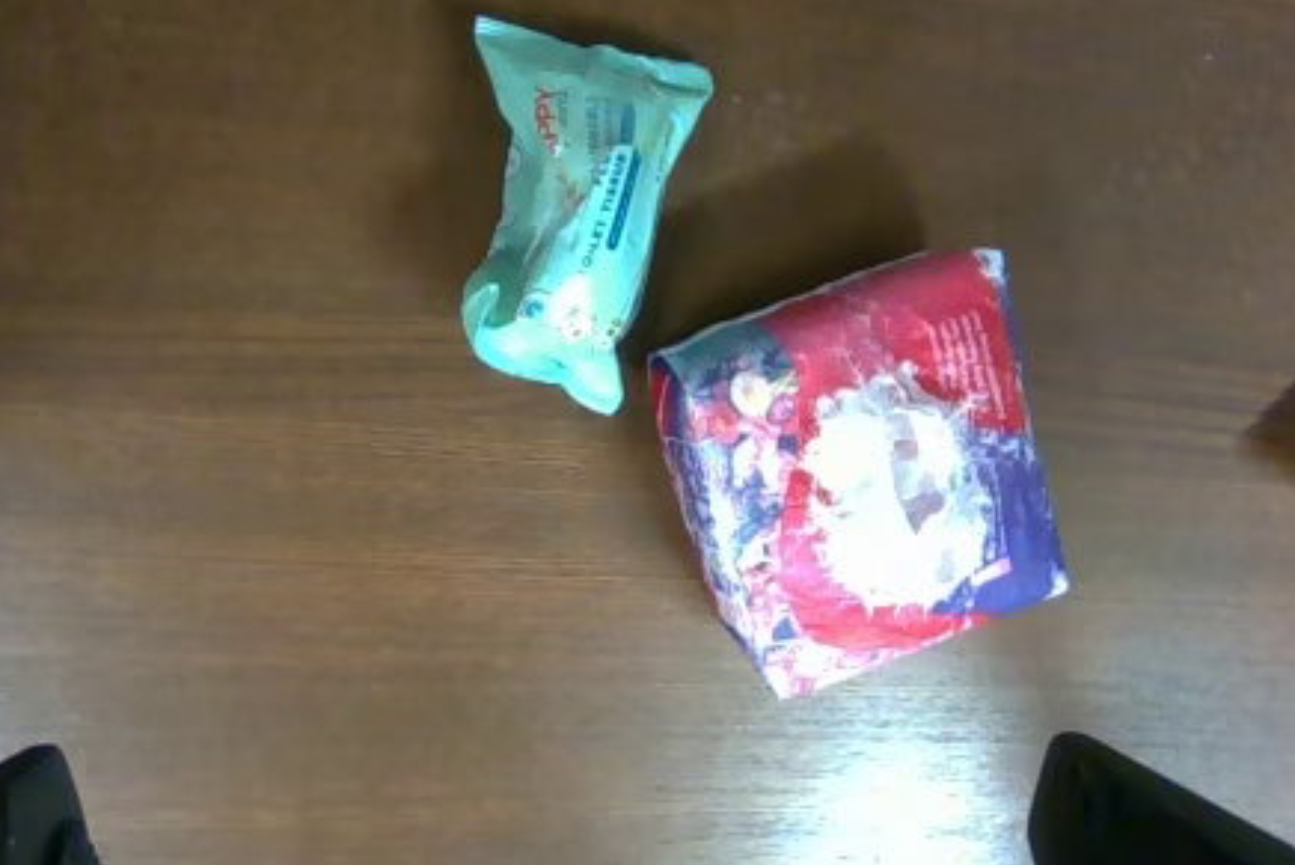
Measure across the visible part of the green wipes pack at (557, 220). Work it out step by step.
Physical size ≈ 11.2 cm
Edge pixels: (522, 376), (596, 48)
Size in pixels = √((596 − 522)² + (376 − 48)²) = 336 px
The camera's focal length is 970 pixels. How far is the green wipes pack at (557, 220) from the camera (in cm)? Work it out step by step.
Depth = focal length × physical size ÷ size in pixels = 970 × 11.2 ÷ 336 = 32.3 cm
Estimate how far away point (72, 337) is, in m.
0.342
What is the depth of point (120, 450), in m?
0.351
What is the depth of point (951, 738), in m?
0.416
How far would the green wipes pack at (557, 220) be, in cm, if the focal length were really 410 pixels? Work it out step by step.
Depth = focal length × physical size ÷ size in pixels = 410 × 11.2 ÷ 336 = 13.7 cm
